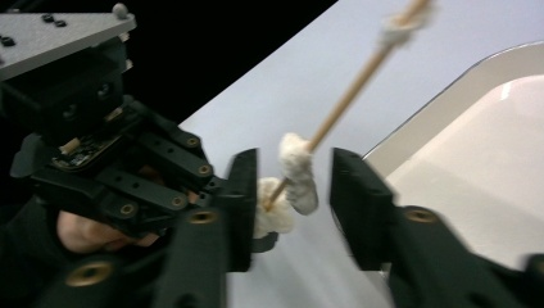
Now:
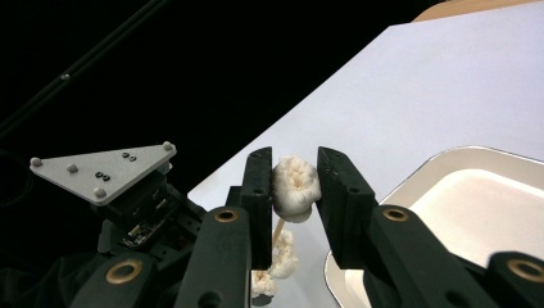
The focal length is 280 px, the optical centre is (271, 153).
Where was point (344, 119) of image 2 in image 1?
[348, 47]
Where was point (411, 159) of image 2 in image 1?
[440, 77]
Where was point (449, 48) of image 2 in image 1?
out of view
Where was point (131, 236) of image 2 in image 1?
[66, 156]
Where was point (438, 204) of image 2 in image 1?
[485, 120]
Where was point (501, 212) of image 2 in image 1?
out of view
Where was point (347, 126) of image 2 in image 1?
[352, 53]
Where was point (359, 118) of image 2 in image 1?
[367, 43]
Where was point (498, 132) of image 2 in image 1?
out of view
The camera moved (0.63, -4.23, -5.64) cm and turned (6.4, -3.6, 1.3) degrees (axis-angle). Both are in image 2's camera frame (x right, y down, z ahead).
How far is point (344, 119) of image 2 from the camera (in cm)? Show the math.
Match in image 1: (348, 47)
Lens distortion: small
Corrected for the turn = (348, 47) rotated by (-6.4, 3.6, -1.3) degrees = (362, 78)
Shift in y = 78 - 119 = -41 px
Pixels from centre = 78 - 153 = -75 px
Depth = (focal length * move down - pixels from centre * move ahead) / shift = (280 * (-4.23) - (-75) * (-5.64)) / (-41) = (-1184.4 - 423) / (-41) = -1607.4 / (-41) = 39.2 cm
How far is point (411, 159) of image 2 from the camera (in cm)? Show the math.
Match in image 1: (440, 77)
Lens distortion: small
Corrected for the turn = (440, 77) rotated by (-6.4, 3.6, -1.3) degrees = (459, 103)
Shift in y = 103 - 159 = -56 px
Pixels from centre = 103 - 153 = -50 px
Depth = (focal length * move down - pixels from centre * move ahead) / shift = (280 * (-4.23) - (-50) * (-5.64)) / (-56) = (-1184.4 - 282) / (-56) = -1466.4 / (-56) = 26.2 cm
